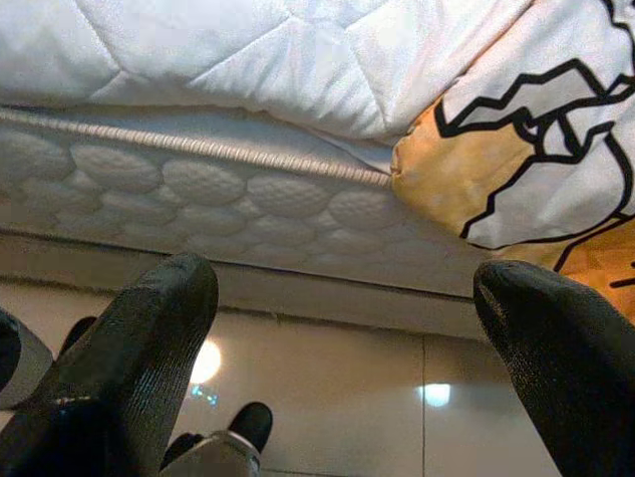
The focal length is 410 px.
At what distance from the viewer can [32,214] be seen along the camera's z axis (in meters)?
0.410

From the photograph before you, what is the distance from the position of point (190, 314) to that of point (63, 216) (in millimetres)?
397

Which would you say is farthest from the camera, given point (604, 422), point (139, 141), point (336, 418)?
point (336, 418)

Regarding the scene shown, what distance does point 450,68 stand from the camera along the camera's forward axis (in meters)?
0.252

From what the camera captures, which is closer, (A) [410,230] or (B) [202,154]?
(B) [202,154]

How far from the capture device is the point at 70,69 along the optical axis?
0.810 feet

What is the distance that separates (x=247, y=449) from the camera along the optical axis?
36.9 centimetres

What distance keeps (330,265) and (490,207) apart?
0.657 feet

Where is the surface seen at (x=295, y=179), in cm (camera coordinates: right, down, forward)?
(-1.7, -4.5, 31.0)

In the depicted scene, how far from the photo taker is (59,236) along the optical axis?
46.1 centimetres

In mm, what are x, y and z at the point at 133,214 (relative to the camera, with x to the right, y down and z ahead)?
(-174, -23, 384)

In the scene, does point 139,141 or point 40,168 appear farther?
point 40,168

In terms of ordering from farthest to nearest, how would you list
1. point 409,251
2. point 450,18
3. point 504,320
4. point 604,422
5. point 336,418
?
point 336,418 → point 409,251 → point 450,18 → point 504,320 → point 604,422

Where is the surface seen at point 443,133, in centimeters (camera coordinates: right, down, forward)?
(7.7, -6.4, 24.7)

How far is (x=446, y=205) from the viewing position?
0.281 meters

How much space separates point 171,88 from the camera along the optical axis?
0.842ft

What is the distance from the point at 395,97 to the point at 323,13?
0.224 ft

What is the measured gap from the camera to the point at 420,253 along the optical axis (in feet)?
1.301

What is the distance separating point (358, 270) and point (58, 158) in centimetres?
30.2

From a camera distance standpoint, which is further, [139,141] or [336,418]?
[336,418]

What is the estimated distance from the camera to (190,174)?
0.319 meters

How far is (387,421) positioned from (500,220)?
1.652 ft

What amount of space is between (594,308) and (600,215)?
0.873 ft
